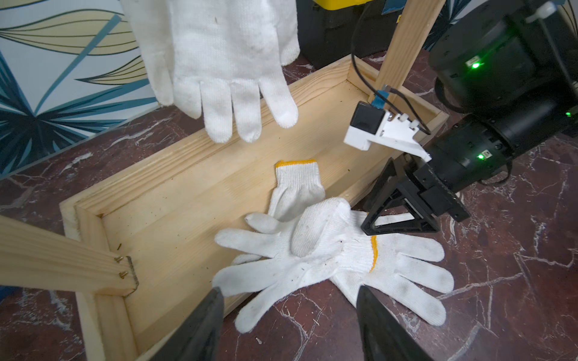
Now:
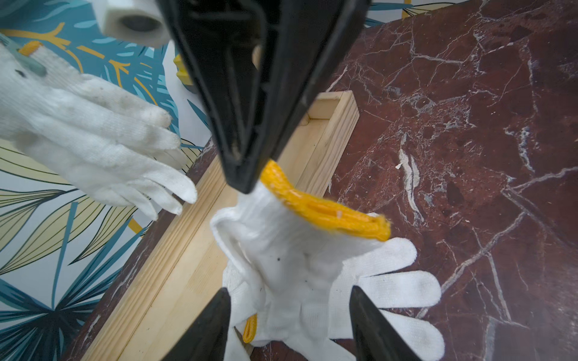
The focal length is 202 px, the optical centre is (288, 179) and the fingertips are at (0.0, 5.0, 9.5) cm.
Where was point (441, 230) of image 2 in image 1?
[466, 256]
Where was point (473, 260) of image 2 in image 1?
[480, 285]
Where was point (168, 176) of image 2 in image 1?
[276, 91]
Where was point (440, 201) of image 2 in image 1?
[472, 237]
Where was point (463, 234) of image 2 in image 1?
[479, 266]
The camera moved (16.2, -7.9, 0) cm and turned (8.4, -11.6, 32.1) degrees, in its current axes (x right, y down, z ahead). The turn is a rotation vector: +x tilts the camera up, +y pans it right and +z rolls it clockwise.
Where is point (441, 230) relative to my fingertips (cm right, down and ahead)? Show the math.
Match in image 1: (466, 256)
Lens distortion: small
Without the rotation = (466, 256) rotated by (-8.4, 11.6, -32.1) degrees = (593, 159)
Disparity in x = 593 − 441 = 152 px
Pixels from centre = 593 − 288 = 305 px
Depth = (focal length × move right − pixels from centre × move ahead) ÷ disparity = (202 × 16.2 − 305 × 0) ÷ 152 = (3272.4 − 0) ÷ 152 = 3272.4 ÷ 152 = 21.5 cm
Right of the camera ≈ 16.2 cm
Down from the camera ≈ 5.0 cm
Offset = (right, down, depth) − fingertips = (16.2, 5.0, 21.5) − (0.0, 5.0, 9.5) = (16.2, 0.0, 12.0) cm
Between the fingers? no
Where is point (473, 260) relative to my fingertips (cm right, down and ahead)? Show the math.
Match in image 1: (480, 285)
Lens distortion: small
Without the rotation = (480, 285) rotated by (-8.4, 11.6, -32.1) degrees = (646, 181)
Disparity in x = 646 − 473 = 173 px
Pixels from centre = 646 − 288 = 358 px
Depth = (focal length × move right − pixels from centre × move ahead) ÷ disparity = (202 × 16.2 − 358 × 0) ÷ 173 = (3272.4 − 0) ÷ 173 = 3272.4 ÷ 173 = 18.9 cm
Right of the camera ≈ 17.4 cm
Down from the camera ≈ 7.1 cm
Offset = (right, down, depth) − fingertips = (17.4, 7.1, 18.9) − (0.0, 5.0, 9.5) = (17.4, 2.1, 9.4) cm
Between the fingers? no
